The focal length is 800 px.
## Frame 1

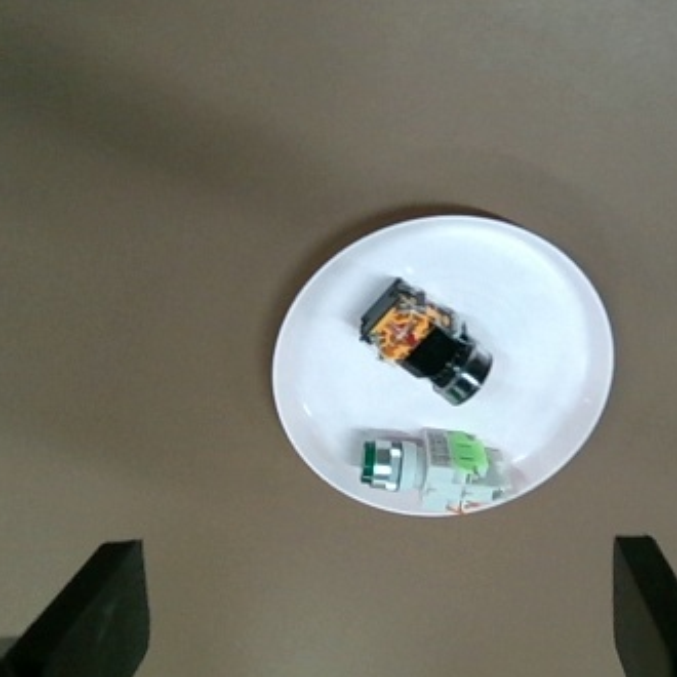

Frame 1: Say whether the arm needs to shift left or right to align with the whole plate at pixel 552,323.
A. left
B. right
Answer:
B
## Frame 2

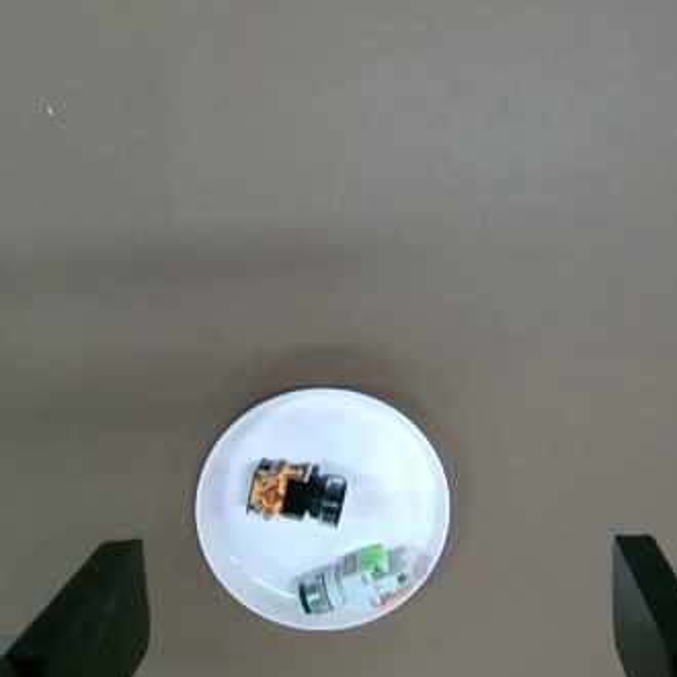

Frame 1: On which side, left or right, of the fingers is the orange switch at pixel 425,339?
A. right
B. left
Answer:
A
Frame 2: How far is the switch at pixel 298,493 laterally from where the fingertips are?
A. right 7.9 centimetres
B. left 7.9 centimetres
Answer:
B
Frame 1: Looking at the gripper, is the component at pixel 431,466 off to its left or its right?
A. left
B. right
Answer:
B
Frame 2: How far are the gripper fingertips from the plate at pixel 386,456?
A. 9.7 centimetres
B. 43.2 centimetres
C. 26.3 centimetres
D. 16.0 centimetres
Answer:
B
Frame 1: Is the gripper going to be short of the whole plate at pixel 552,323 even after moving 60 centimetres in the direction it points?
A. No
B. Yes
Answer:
A
